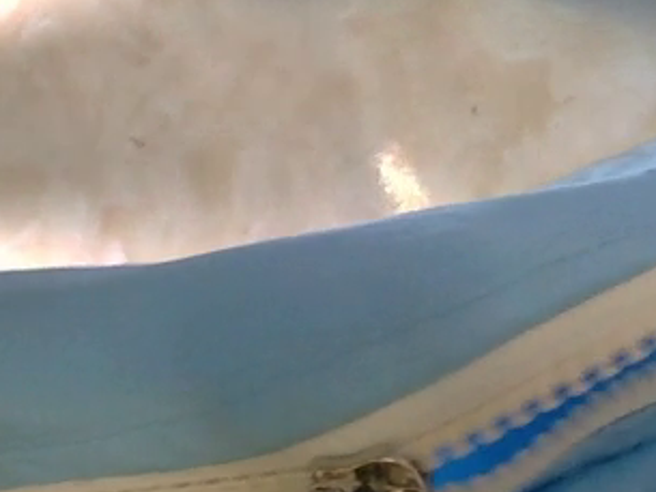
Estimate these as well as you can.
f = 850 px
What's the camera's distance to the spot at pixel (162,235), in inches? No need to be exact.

Its depth is about 12 inches.

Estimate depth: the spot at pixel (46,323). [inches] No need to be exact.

Roughly 4 inches.

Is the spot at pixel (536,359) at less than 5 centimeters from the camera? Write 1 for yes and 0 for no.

0

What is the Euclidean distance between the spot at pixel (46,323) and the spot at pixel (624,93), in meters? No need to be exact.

Roughly 0.23 meters in a straight line.

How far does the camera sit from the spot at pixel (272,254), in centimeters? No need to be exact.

10 centimeters, roughly.

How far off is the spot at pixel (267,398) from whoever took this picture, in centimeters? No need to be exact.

The spot at pixel (267,398) sits about 9 centimeters away.

